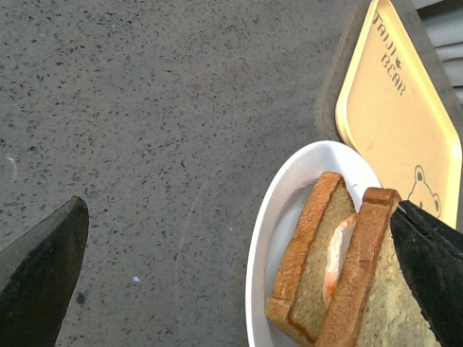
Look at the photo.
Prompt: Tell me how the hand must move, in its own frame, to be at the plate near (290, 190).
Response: right 0.050 m, then down 0.092 m, then forward 0.122 m

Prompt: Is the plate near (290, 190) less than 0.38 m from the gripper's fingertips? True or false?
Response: true

